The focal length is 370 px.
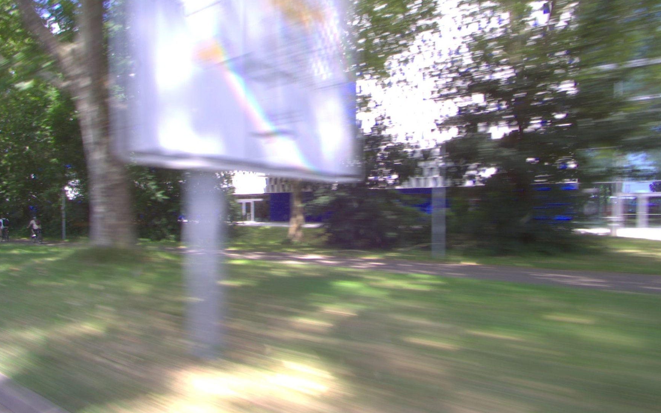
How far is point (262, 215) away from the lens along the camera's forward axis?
51.5m

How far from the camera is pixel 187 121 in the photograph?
331cm

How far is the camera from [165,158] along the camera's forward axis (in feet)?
10.3

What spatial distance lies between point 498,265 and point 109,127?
11.7m

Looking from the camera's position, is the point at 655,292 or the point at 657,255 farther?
the point at 657,255

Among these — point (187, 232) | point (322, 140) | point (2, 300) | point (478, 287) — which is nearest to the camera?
point (322, 140)

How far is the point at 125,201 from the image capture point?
9224 millimetres

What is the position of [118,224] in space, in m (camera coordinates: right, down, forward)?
(-5.27, 0.43, 9.13)

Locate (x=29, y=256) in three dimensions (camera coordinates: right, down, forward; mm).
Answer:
(-8115, 1299, 9831)

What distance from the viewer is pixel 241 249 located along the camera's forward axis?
55.4 feet

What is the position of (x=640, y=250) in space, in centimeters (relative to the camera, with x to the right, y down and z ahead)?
(1233, 167, 1497)

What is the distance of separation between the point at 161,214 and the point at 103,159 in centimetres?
1844

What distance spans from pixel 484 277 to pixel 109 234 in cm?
930

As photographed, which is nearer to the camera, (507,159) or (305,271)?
(305,271)

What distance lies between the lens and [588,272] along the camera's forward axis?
10.4m

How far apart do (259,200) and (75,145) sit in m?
19.0

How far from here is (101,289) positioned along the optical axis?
605 cm

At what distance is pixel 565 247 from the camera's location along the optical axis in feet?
48.7

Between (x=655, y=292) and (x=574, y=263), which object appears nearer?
(x=655, y=292)

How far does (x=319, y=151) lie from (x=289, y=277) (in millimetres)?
3037

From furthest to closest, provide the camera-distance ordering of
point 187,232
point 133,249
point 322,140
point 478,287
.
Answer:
point 187,232
point 133,249
point 478,287
point 322,140

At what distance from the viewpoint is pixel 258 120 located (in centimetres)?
405

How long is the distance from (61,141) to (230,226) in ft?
41.7
